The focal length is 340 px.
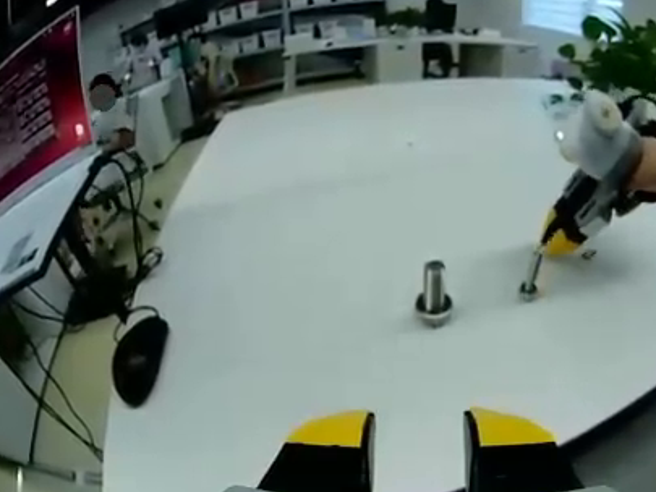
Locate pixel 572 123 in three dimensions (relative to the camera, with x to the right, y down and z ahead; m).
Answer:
(0.227, -0.124, 0.254)

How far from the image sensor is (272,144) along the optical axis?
2.608ft

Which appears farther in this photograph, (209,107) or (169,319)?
(209,107)

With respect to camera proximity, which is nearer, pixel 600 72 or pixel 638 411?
pixel 638 411

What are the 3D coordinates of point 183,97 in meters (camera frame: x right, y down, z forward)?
(-1.889, -1.799, 3.739)

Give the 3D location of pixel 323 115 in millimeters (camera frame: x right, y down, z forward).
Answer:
(-27, -364, 922)

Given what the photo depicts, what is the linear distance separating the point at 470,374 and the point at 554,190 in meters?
0.380

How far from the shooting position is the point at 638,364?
8.52 inches

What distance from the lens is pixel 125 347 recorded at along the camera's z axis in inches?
13.31

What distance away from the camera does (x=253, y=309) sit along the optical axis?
15.30 inches

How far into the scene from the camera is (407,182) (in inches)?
21.67

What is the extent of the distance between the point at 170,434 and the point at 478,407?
0.964 ft

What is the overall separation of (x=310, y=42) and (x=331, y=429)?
3357 mm

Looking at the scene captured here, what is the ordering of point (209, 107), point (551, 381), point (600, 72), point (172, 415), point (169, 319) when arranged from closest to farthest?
point (551, 381) → point (172, 415) → point (169, 319) → point (600, 72) → point (209, 107)

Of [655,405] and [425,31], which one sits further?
[425,31]

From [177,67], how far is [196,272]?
4236 mm

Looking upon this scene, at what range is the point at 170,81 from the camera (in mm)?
3556

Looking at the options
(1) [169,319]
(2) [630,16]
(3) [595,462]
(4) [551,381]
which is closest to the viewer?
(3) [595,462]

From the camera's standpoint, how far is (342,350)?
0.323 m

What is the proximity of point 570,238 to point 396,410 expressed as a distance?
0.264 metres

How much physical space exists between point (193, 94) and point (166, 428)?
4.473m

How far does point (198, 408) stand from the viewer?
0.979 feet

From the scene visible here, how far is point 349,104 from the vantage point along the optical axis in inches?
38.53
